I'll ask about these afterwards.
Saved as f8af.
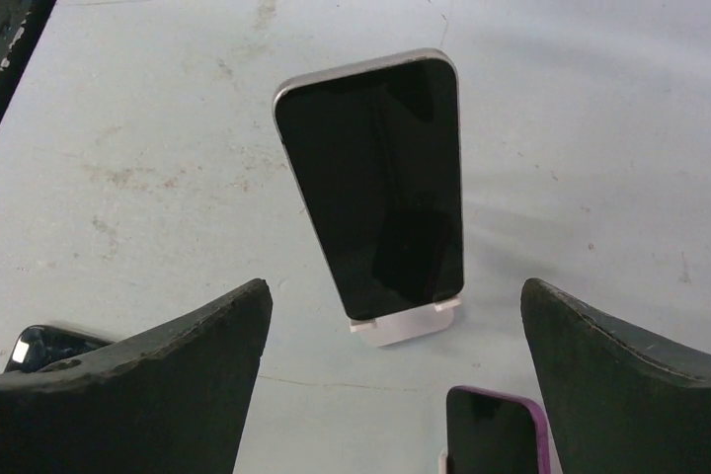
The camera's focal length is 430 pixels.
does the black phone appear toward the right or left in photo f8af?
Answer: left
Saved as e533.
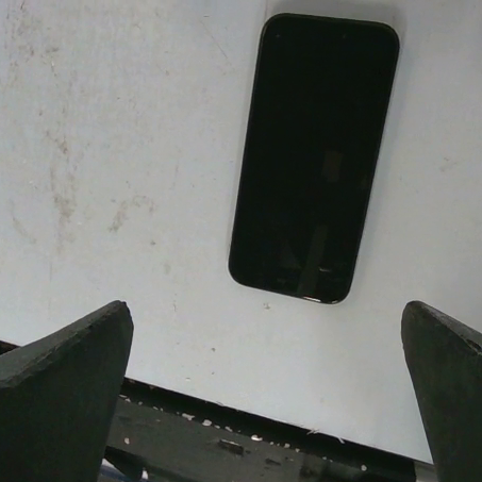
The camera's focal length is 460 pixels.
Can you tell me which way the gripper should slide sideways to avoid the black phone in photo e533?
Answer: left
